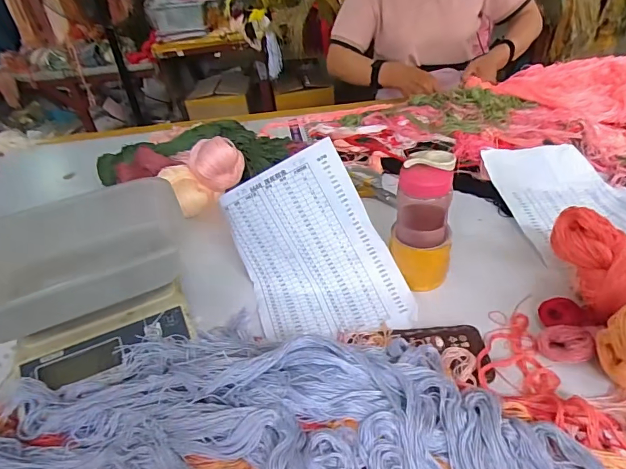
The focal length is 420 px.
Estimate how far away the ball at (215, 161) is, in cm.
74.6
